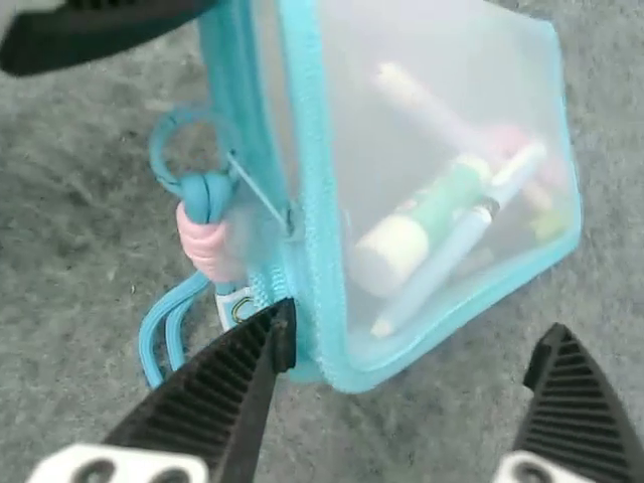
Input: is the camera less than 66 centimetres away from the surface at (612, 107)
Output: Yes.
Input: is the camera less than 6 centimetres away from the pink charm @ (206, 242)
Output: No.
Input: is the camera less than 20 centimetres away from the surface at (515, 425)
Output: No.
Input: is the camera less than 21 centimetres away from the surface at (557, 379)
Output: Yes.
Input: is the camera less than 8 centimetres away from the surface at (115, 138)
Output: No.
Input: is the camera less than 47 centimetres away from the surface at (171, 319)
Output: Yes.
